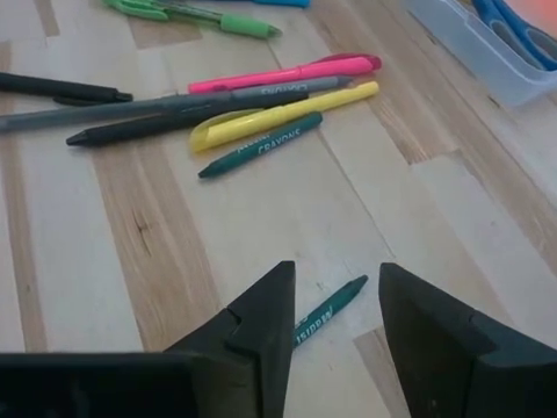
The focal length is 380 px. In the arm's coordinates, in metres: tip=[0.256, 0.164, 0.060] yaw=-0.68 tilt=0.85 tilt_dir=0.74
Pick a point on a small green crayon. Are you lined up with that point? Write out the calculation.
Small green crayon: pixel (326, 312)
Going straight down, the gripper lands at: (297, 329)
Gap right in the image ≈ 0.014 m
Gap up in the image ≈ 0.007 m
Image right, in the arm's axes = (cos(yaw), sin(yaw)) = (cos(-0.68), sin(-0.68)) = (0.778, -0.629)
Image up, in the arm's axes = (-sin(yaw), cos(yaw)) = (0.629, 0.778)
Move = gap right × image right + gap up × image up = 0.014 × (0.778, -0.629) + 0.007 × (0.629, 0.778) = (0.015, -0.003) m
Target = tip + move = (0.256, 0.164) + (0.015, -0.003) = (0.271, 0.161) m
Length of the move = √(0.015² + (-0.003)²) = 0.015 m
Lined up (within 0.02 m)? 0.015 < 0.02, so yes
